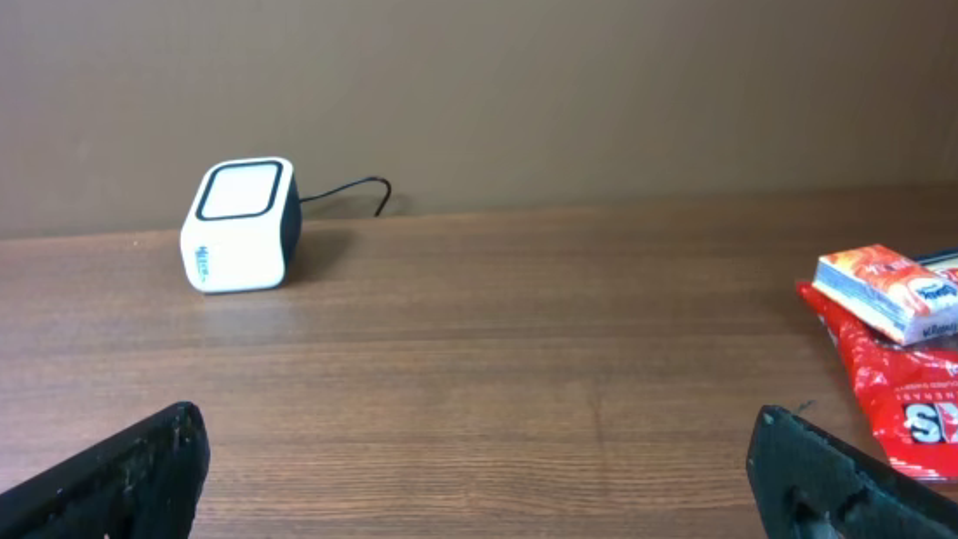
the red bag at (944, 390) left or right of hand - Right
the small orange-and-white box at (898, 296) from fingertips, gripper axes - 26 cm to the right; 11 cm down; 22 cm forward
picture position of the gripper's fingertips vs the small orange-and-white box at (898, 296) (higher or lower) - Lower
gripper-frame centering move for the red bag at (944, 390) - 25 cm to the right; 14 cm down
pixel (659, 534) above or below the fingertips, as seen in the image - Below
